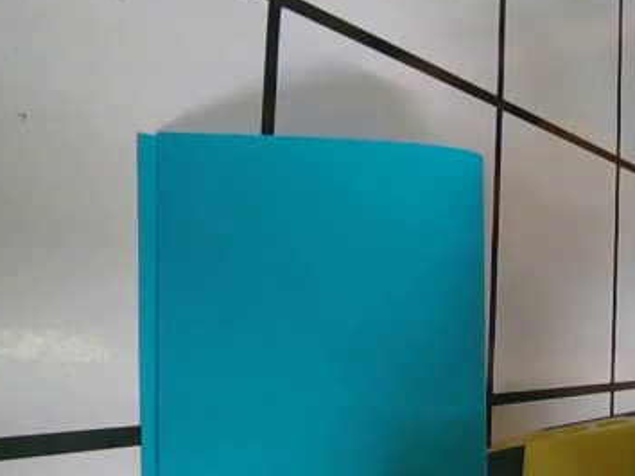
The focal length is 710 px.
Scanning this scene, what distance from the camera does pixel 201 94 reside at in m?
0.16

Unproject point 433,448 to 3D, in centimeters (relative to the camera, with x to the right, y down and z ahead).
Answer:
(2.6, 4.7, 15.6)

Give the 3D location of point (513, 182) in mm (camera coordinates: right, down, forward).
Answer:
(69, -19, 245)

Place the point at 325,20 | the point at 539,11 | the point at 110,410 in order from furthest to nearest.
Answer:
the point at 539,11
the point at 325,20
the point at 110,410

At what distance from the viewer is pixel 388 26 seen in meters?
0.20

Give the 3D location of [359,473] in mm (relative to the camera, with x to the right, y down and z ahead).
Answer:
(9, 51, 150)

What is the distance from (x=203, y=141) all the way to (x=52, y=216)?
0.03 metres

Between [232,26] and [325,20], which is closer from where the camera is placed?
[232,26]

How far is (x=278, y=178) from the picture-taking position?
15.2 cm

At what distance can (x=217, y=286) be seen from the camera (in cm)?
14.9

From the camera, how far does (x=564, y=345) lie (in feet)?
0.88

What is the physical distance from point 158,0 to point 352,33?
0.190 ft

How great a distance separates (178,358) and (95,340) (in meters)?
0.02

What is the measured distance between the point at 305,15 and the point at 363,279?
0.07 metres

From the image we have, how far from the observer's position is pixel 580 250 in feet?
0.92

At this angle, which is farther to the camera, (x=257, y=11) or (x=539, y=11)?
(x=539, y=11)

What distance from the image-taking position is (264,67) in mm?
168

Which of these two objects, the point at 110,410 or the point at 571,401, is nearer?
the point at 110,410

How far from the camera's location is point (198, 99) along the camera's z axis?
155 millimetres

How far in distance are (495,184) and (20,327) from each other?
0.16 m

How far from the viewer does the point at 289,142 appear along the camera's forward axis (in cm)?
15.3

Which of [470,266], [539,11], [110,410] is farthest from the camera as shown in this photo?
[539,11]

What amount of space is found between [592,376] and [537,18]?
0.14m
